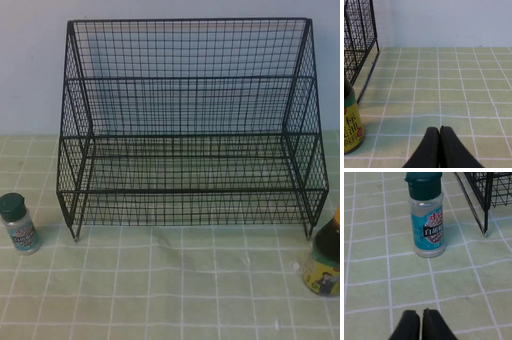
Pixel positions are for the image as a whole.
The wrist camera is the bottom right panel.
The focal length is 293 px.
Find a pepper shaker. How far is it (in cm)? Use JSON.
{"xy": [427, 212], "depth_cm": 30.5}
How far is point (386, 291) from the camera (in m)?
0.315
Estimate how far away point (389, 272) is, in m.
0.336
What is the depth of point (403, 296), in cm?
30.7
